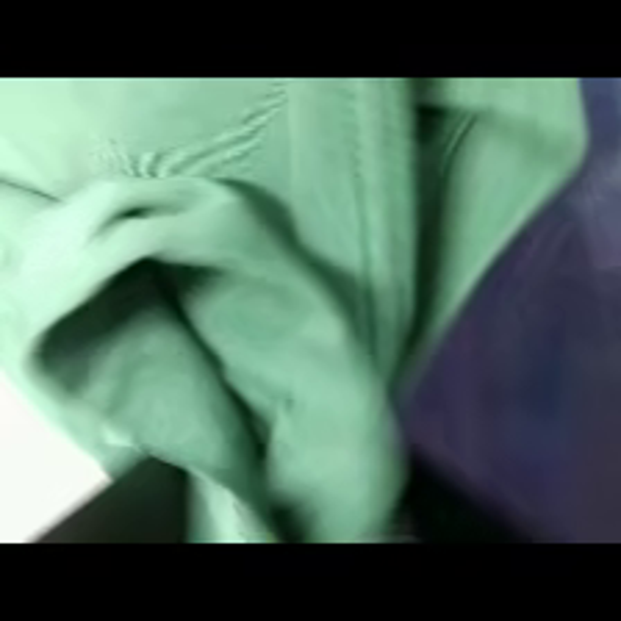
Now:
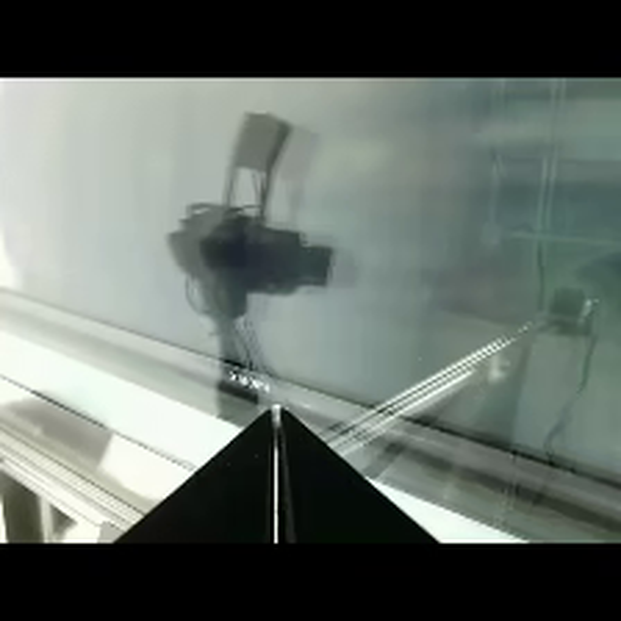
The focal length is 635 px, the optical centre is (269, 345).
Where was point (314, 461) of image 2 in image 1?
on the gripper
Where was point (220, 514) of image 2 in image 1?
on the gripper
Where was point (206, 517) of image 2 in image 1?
on the gripper
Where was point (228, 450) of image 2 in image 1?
on the gripper
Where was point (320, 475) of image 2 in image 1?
on the gripper
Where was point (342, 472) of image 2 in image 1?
on the gripper
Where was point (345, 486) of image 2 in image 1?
on the gripper
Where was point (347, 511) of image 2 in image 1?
on the gripper
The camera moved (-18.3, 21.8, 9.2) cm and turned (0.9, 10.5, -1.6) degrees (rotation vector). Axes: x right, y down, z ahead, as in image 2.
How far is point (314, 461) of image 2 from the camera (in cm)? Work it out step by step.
Match in image 1: it moves with the camera, so can't triangulate
Depth by eye ≈ 13.1 cm
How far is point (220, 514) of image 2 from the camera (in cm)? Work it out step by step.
Match in image 1: it moves with the camera, so can't triangulate
Depth by eye ≈ 10.8 cm
